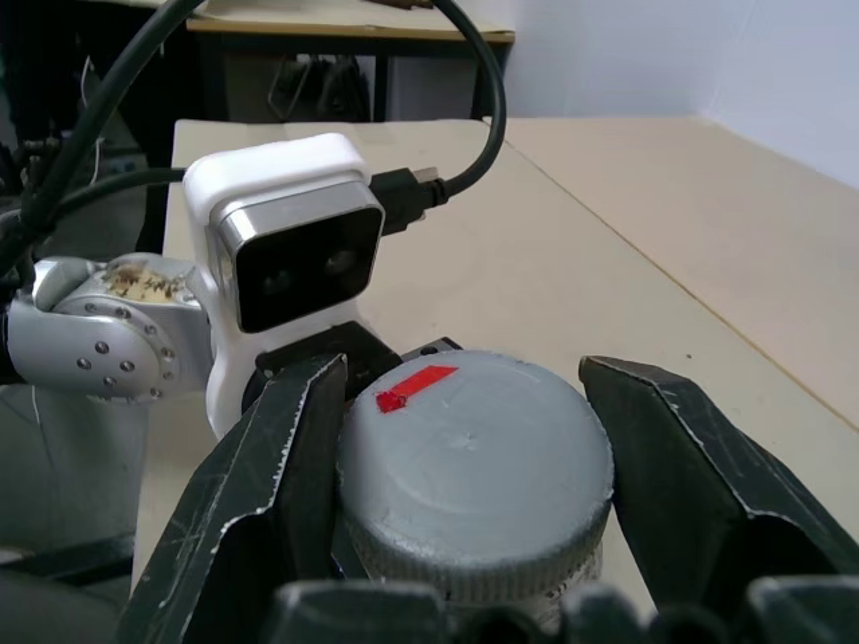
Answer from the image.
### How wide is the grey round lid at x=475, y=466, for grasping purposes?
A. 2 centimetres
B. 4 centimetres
B

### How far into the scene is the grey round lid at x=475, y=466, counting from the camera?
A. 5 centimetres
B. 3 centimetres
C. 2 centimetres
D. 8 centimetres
D

